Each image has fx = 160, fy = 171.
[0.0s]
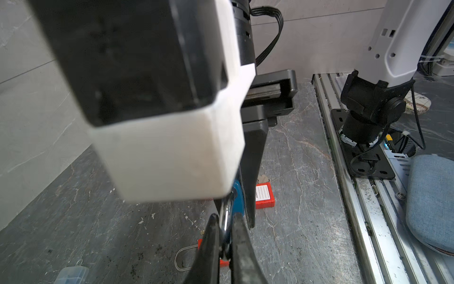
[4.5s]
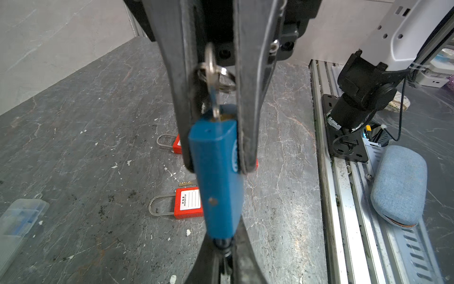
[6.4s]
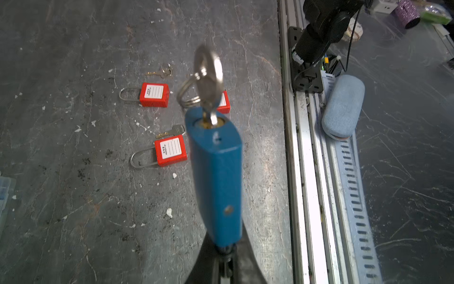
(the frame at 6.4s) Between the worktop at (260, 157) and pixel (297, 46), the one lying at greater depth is pixel (297, 46).
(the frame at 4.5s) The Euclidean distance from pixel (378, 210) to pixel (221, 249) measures 30.3 cm.
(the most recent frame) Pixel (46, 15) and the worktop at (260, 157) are 55.5 cm apart.
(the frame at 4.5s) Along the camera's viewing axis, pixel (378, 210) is 24.5 cm out.
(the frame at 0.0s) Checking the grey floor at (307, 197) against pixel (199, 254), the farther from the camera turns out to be the grey floor at (307, 197).
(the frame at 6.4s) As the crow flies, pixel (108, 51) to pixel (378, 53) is 69.3 cm.
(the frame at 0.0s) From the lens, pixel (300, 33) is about 53.0 cm away.
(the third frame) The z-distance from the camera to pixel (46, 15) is 35.7 cm.
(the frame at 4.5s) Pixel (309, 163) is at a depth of 31.7 cm.
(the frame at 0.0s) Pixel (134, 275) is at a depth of 26.0 cm.
